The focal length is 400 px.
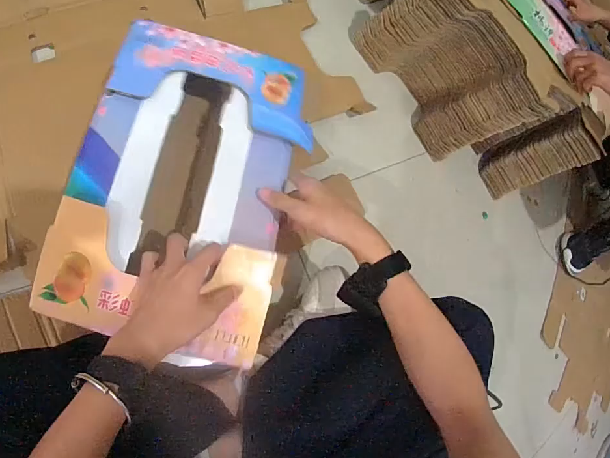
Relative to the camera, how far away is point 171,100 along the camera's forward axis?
0.448 metres

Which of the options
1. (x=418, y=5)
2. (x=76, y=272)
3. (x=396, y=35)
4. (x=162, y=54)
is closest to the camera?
(x=76, y=272)

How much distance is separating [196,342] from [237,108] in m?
0.282

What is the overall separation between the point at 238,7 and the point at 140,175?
1.340 ft

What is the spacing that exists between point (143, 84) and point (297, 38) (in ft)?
1.152

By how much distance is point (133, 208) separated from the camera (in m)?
0.405

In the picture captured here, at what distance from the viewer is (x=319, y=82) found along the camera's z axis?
0.669 metres

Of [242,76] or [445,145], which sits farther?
[445,145]

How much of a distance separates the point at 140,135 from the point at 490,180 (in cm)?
71.0

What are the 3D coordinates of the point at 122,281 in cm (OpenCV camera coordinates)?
(-18.3, 5.8, 37.5)

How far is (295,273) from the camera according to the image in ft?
1.926

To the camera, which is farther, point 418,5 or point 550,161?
point 550,161

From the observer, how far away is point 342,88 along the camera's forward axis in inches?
26.89

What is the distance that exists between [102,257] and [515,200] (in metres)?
0.863

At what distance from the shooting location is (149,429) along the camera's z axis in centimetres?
38.2

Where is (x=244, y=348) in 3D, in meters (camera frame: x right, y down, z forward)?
(-0.062, 0.130, 0.416)

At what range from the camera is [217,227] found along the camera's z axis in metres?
0.436

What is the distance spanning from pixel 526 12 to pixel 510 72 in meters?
0.211

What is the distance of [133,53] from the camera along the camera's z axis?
1.423ft

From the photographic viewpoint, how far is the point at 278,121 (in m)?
0.485

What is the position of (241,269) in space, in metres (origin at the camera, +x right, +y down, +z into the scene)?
(-0.066, 0.043, 0.419)

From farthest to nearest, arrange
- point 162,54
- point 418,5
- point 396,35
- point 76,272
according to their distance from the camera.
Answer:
point 396,35
point 418,5
point 162,54
point 76,272
